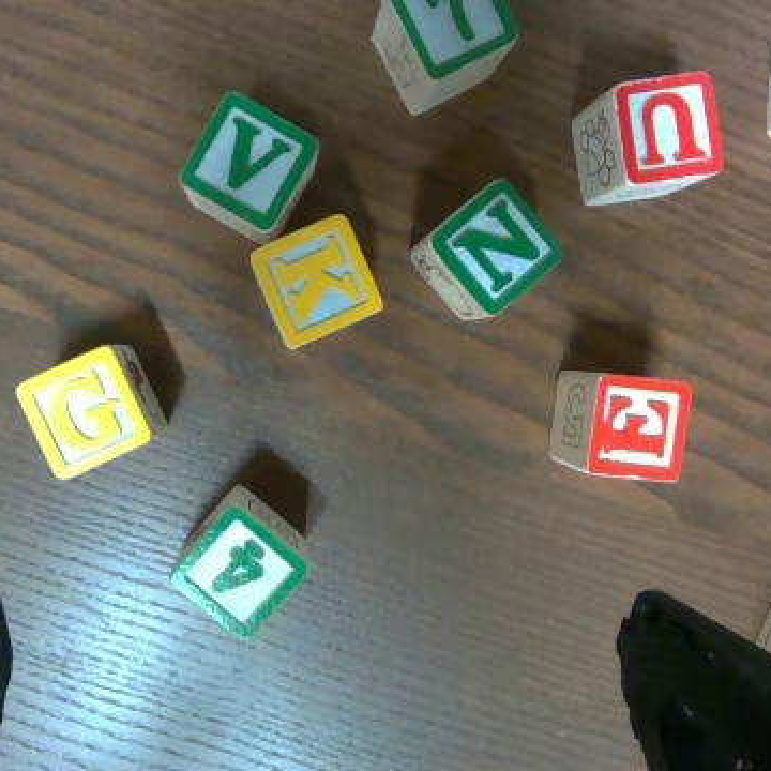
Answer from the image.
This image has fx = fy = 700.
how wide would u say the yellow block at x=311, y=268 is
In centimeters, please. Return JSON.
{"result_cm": 3}
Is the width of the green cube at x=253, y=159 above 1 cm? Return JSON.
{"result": true}
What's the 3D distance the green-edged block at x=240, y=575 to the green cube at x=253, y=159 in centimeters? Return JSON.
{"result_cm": 12}
